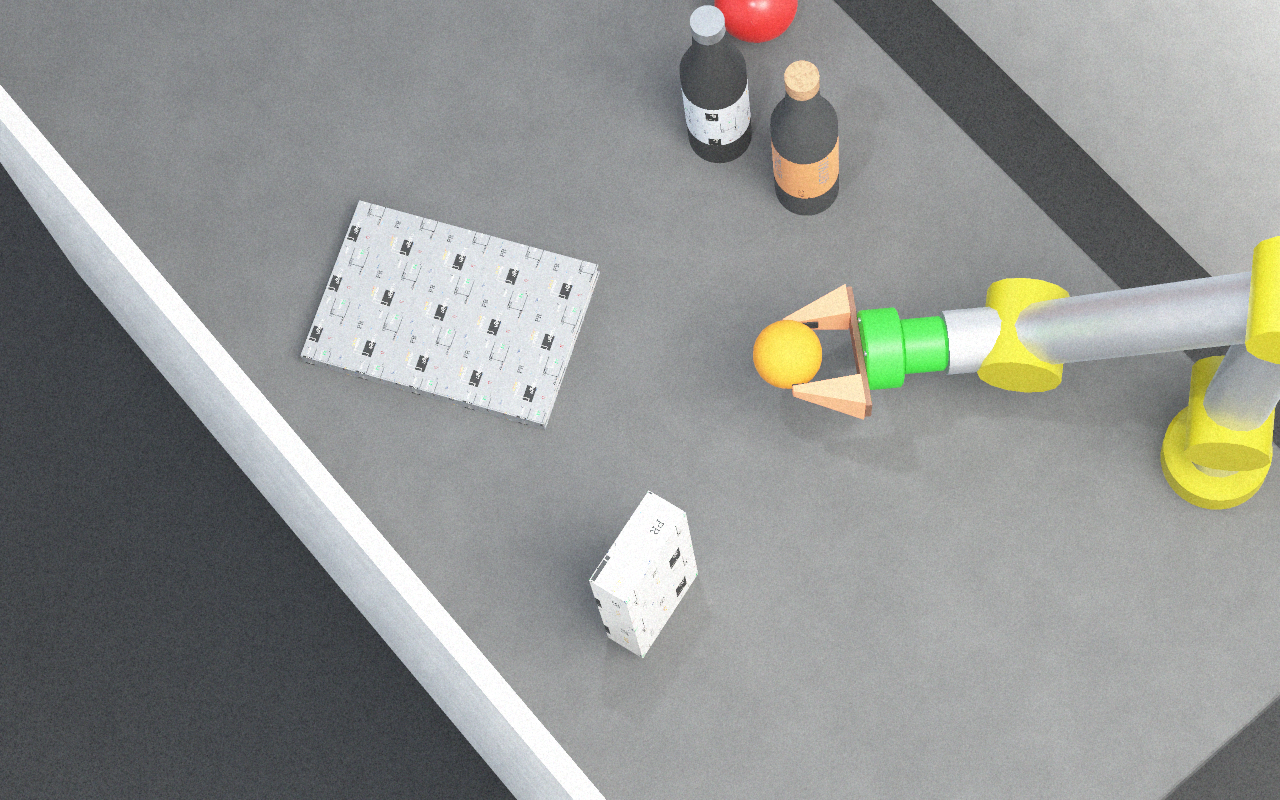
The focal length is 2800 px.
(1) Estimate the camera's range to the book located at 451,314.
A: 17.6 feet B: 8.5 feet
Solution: B: 8.5 feet
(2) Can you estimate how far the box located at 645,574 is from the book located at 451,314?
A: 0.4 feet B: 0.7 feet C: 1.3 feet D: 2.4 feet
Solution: C: 1.3 feet
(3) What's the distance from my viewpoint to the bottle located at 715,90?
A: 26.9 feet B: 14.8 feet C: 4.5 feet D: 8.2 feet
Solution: D: 8.2 feet
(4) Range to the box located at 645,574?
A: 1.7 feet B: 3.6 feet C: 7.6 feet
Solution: C: 7.6 feet
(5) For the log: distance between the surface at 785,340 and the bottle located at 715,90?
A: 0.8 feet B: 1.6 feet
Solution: A: 0.8 feet
